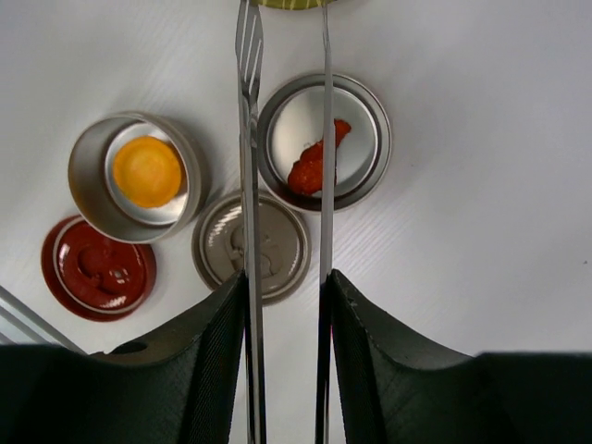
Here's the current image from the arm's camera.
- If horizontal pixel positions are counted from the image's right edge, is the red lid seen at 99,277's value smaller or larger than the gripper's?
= larger
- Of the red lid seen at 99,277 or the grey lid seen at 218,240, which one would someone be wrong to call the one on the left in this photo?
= the grey lid
